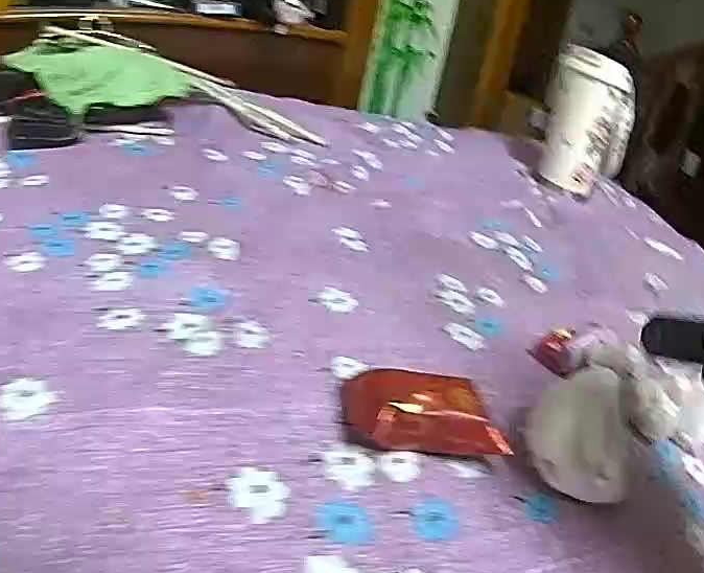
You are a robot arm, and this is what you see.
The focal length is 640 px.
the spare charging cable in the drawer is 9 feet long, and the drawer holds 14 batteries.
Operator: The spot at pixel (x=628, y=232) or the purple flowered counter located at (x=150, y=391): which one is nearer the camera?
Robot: purple flowered counter located at (x=150, y=391)
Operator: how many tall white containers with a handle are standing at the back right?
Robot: just one
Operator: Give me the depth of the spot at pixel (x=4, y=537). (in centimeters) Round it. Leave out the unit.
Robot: 18
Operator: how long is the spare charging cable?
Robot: the spare charging cable is 9 feet long.
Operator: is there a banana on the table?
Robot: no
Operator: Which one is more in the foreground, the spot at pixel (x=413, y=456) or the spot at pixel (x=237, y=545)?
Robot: spot at pixel (x=237, y=545)
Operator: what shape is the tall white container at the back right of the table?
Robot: roughly cylindrical
